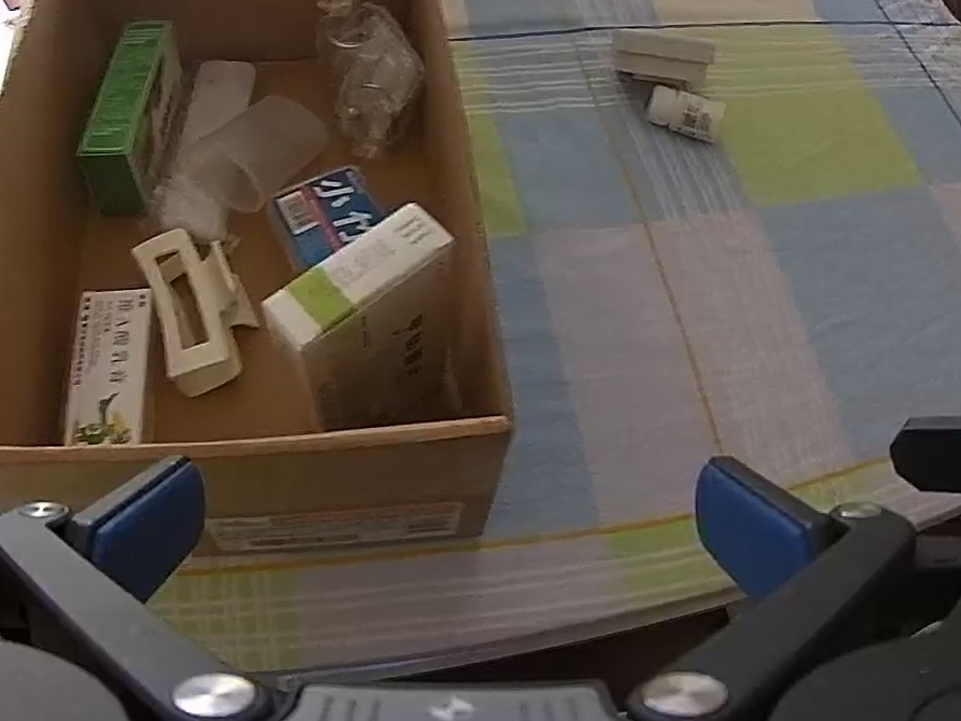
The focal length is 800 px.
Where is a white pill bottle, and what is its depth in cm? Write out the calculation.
Pixel: (683, 113)
Edges: (648, 99), (719, 126)
Size in pixels = √((719 − 648)² + (126 − 99)²) = 76 px
Real size ≈ 4.9 cm
Depth = focal length × real size / size in pixels = 800 × 4.9 / 76 = 51.6 cm
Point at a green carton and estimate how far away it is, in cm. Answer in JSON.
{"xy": [130, 116], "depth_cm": 42.1}
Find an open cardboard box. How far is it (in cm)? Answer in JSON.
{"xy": [349, 483], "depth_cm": 27.4}
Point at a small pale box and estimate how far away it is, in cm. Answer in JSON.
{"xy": [664, 57], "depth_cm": 48.6}
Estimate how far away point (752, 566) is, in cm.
11.2
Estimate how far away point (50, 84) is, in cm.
38.8
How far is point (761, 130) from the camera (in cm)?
51.3
